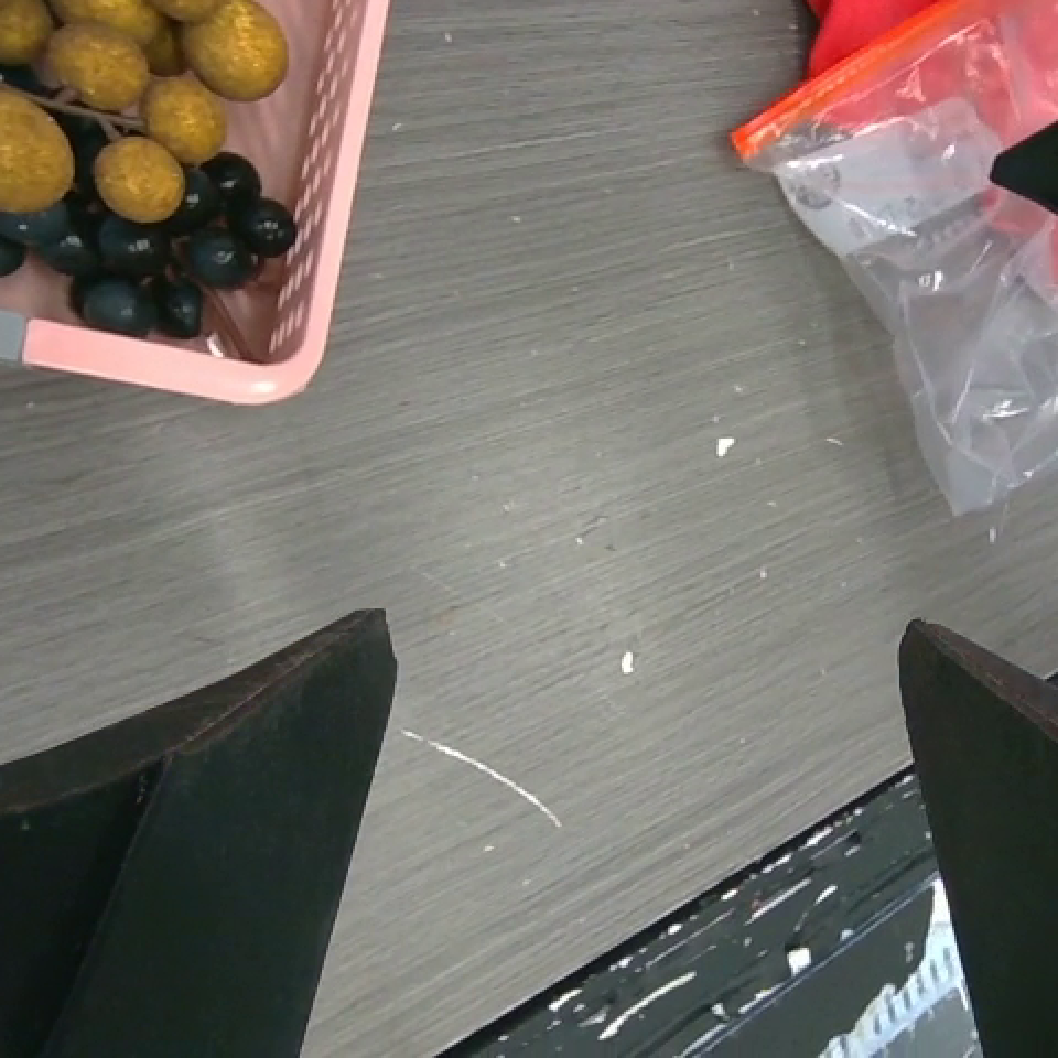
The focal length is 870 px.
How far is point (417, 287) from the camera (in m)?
0.324
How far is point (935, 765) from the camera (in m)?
0.131
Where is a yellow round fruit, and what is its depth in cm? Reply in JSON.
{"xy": [12, 159], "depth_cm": 20.2}
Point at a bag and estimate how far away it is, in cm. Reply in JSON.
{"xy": [1041, 342], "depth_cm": 47.2}
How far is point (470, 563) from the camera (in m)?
0.337
